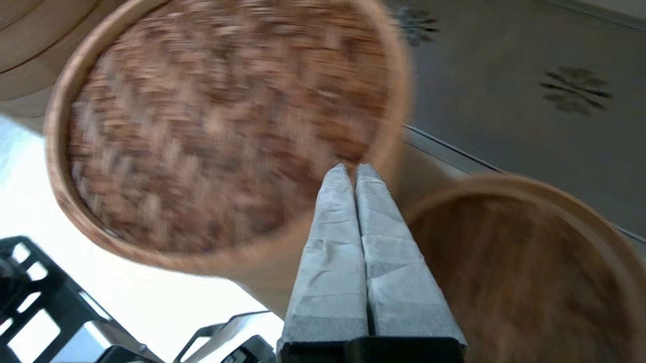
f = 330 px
| excess range of pixel (486, 14) relative to pixel (480, 324) | 19.3 cm |
| excess range of pixel (450, 42) relative to the lid at (222, 125) | 29.2 cm |
| excess range of pixel (70, 321) relative to pixel (589, 257) | 10.9 cm |
| pixel (173, 71)/pixel (466, 134) closer to camera | pixel (173, 71) |
| pixel (480, 324) ↔ the lid at (222, 125) distance | 32.4 cm |
| pixel (173, 71) / pixel (589, 257) distance | 45.2 cm |
